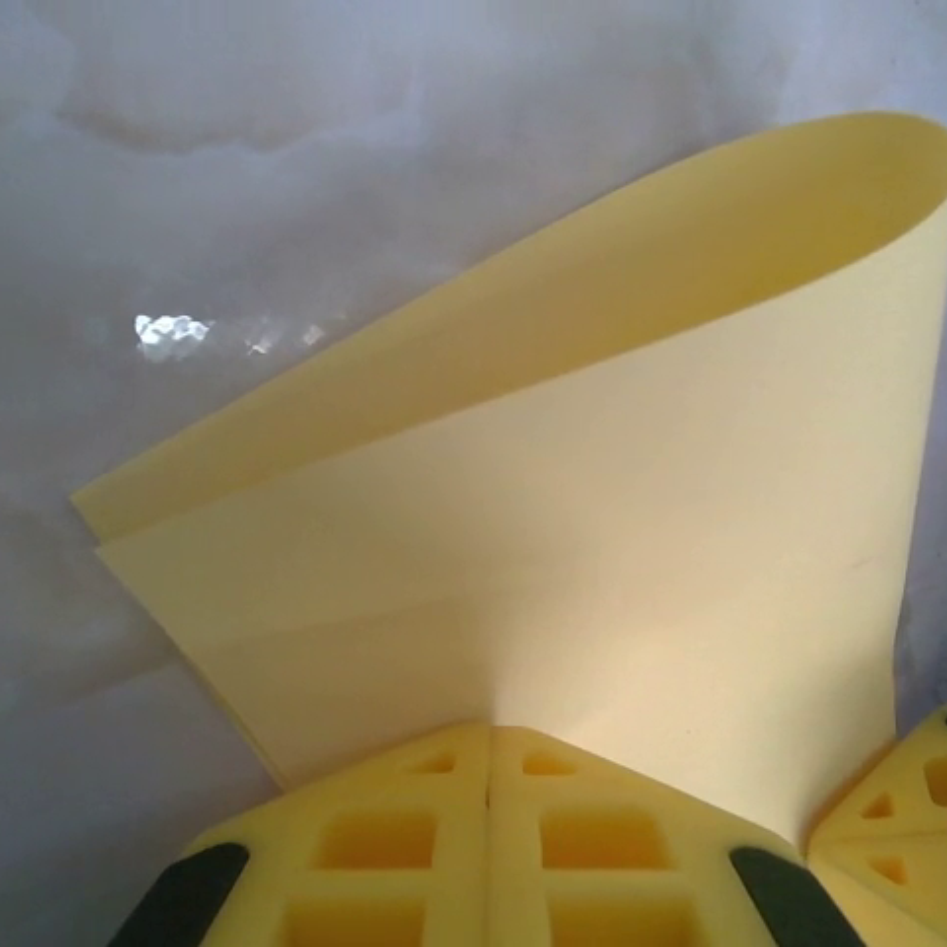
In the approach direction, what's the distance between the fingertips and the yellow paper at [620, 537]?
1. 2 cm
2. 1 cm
2
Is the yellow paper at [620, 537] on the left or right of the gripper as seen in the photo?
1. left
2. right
2
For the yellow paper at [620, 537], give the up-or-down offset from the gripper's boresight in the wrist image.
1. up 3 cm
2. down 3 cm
1
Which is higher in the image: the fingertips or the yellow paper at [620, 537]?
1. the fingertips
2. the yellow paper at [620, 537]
2
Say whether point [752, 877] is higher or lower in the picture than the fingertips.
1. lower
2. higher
1
